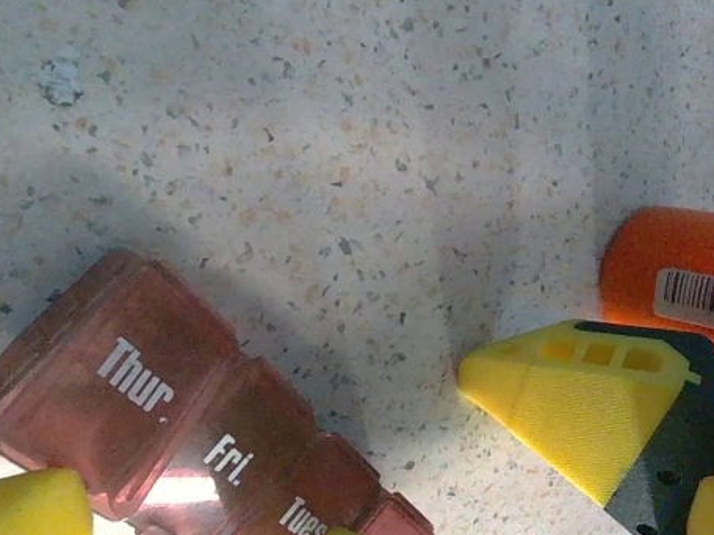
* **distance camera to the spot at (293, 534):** 137mm
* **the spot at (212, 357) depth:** 116mm
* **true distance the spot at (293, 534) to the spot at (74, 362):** 66mm
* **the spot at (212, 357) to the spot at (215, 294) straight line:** 27mm
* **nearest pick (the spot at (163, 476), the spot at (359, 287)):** the spot at (163, 476)
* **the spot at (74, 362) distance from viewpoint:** 100mm
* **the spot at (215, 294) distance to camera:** 140mm
